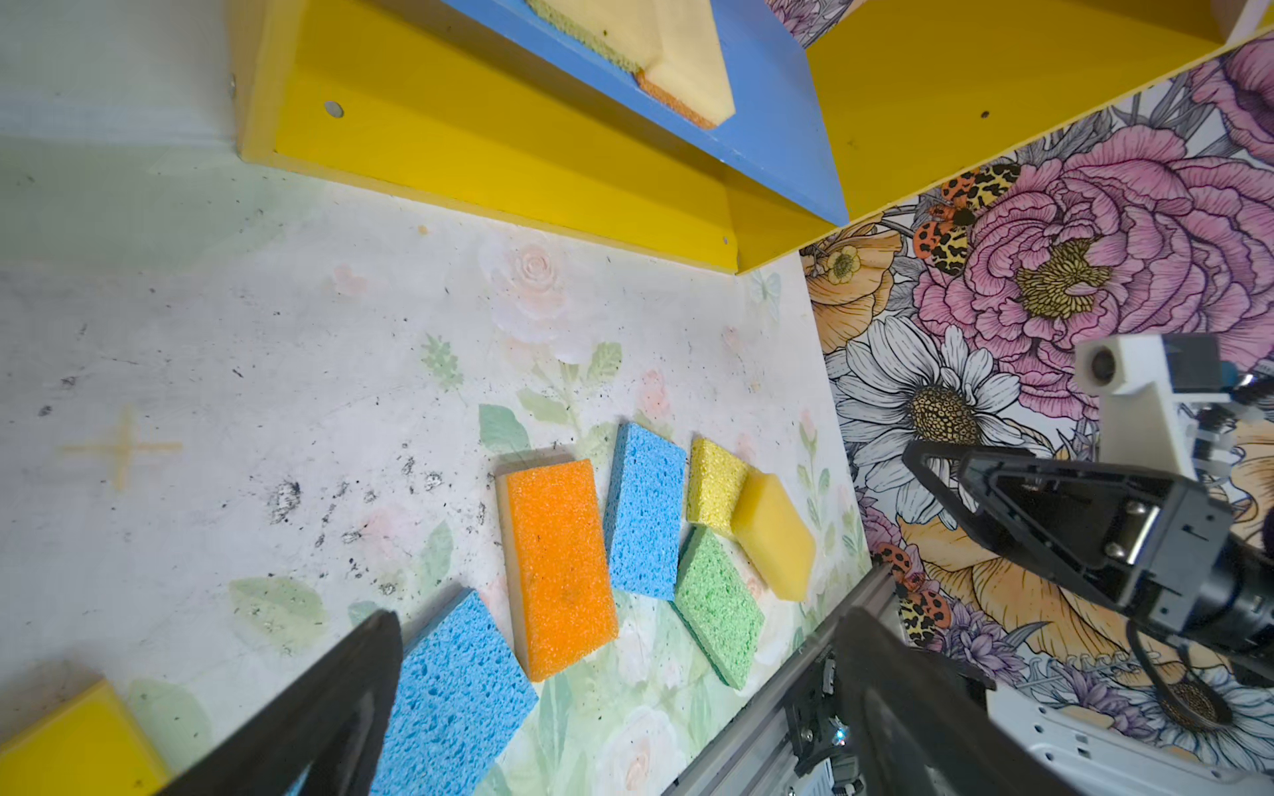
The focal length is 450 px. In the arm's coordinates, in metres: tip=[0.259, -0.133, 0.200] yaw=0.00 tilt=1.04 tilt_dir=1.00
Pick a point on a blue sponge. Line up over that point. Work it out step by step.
Blue sponge: pixel (647, 471)
Spot straight below the gripper: (359, 594)
Gap right in the picture ≈ 0.200 m
Gap up in the picture ≈ 0.078 m
Picture right, in the arm's axes = (cos(yaw), sin(yaw)) = (cos(0.00), sin(0.00)) = (1.000, 0.000)
Picture up, in the arm's axes = (-sin(yaw), cos(yaw)) = (0.000, 1.000)
Move = gap right × picture right + gap up × picture up = 0.200 × (1.000, 0.000) + 0.078 × (0.000, 1.000) = (0.200, 0.078) m
New position = tip + move = (0.259, -0.133) + (0.200, 0.078) = (0.459, -0.055) m
Length of the move = √(0.200² + 0.078²) = 0.215 m
Lined up already (within 0.02 m)? 0.215 ≥ 0.02, so no
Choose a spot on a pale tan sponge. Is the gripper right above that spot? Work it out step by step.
Pale tan sponge: pixel (683, 78)
Spot straight below the gripper: (359, 594)
Gap right in the picture ≈ 0.077 m
Gap up in the picture ≈ 0.247 m
Picture right, in the arm's axes = (cos(yaw), sin(yaw)) = (cos(0.00), sin(0.00)) = (1.000, 0.000)
Picture up, in the arm's axes = (-sin(yaw), cos(yaw)) = (0.000, 1.000)
Move = gap right × picture right + gap up × picture up = 0.077 × (1.000, 0.000) + 0.247 × (0.000, 1.000) = (0.077, 0.247) m
New position = tip + move = (0.259, -0.133) + (0.077, 0.247) = (0.336, 0.114) m
Length of the move = √(0.077² + 0.247²) = 0.259 m
Lined up (within 0.02 m)? 0.259 ≥ 0.02, so no
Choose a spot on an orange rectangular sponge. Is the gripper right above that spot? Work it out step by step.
Orange rectangular sponge: pixel (551, 521)
Spot straight below the gripper: (359, 594)
Gap right in the picture ≈ 0.102 m
Gap up in the picture ≈ 0.036 m
Picture right, in the arm's axes = (cos(yaw), sin(yaw)) = (cos(0.00), sin(0.00)) = (1.000, 0.000)
Picture up, in the arm's axes = (-sin(yaw), cos(yaw)) = (0.000, 1.000)
Move = gap right × picture right + gap up × picture up = 0.102 × (1.000, 0.000) + 0.036 × (0.000, 1.000) = (0.102, 0.036) m
New position = tip + move = (0.259, -0.133) + (0.102, 0.036) = (0.361, -0.097) m
Length of the move = √(0.102² + 0.036²) = 0.108 m
Lined up (within 0.02 m)? 0.108 ≥ 0.02, so no
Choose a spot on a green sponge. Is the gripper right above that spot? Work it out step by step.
Green sponge: pixel (714, 601)
Spot straight below the gripper: (359, 594)
Gap right in the picture ≈ 0.281 m
Gap up in the picture ≈ -0.020 m
Picture right, in the arm's axes = (cos(yaw), sin(yaw)) = (cos(0.00), sin(0.00)) = (1.000, 0.000)
Picture up, in the arm's axes = (-sin(yaw), cos(yaw)) = (0.000, 1.000)
Move = gap right × picture right + gap up × picture up = 0.281 × (1.000, 0.000) + (-0.020) × (0.000, 1.000) = (0.281, -0.020) m
New position = tip + move = (0.259, -0.133) + (0.281, -0.020) = (0.540, -0.153) m
Length of the move = √(0.281² + (-0.020)²) = 0.282 m
Lined up (within 0.02 m)? 0.282 ≥ 0.02, so no
